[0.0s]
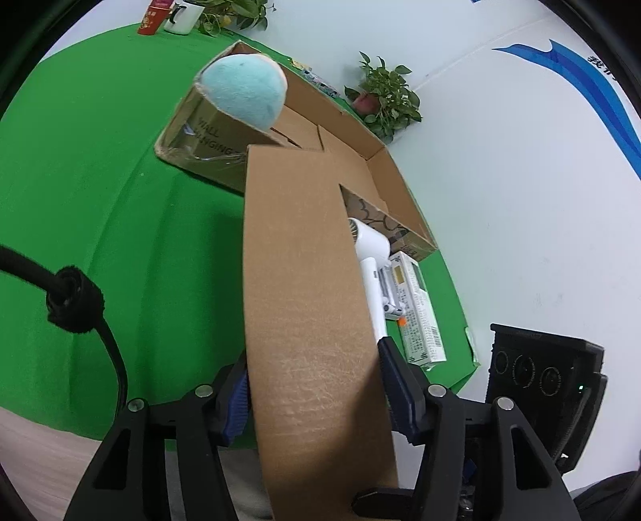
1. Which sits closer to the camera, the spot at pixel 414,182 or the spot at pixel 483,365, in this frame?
spot at pixel 483,365
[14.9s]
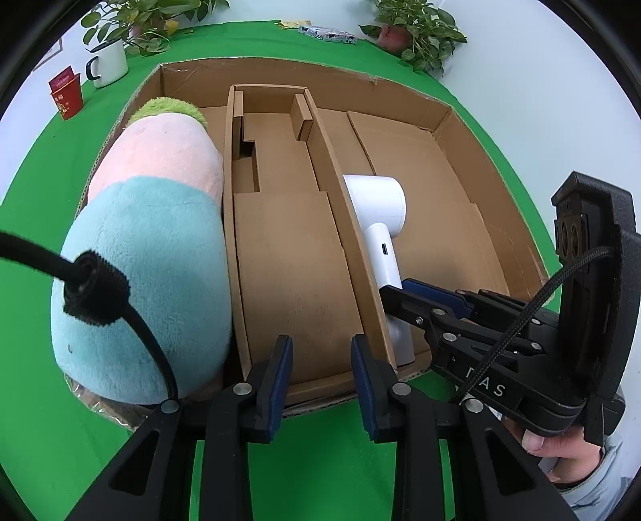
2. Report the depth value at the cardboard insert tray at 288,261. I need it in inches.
5.7
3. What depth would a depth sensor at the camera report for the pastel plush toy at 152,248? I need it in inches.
2.9
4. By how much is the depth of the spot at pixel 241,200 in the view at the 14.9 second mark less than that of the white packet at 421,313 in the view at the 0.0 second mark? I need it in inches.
6.8
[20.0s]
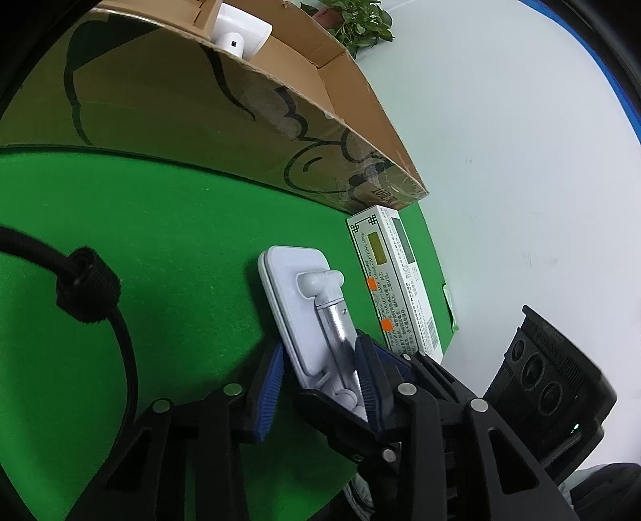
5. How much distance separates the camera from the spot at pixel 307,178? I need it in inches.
6.1
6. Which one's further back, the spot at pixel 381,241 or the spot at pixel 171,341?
spot at pixel 381,241
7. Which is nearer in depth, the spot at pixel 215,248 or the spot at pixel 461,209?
spot at pixel 215,248
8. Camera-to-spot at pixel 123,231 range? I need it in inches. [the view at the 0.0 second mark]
5.6
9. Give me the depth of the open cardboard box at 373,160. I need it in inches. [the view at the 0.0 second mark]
21.6
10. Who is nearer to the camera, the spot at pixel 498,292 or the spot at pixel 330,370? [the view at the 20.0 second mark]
spot at pixel 330,370
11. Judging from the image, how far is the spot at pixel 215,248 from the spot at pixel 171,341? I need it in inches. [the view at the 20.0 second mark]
2.0
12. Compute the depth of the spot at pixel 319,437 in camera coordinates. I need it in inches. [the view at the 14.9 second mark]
6.2
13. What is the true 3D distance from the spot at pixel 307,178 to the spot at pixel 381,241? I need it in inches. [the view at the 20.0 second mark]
3.5
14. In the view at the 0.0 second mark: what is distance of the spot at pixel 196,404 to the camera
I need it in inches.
2.7
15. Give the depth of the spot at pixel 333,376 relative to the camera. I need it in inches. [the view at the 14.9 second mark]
5.1
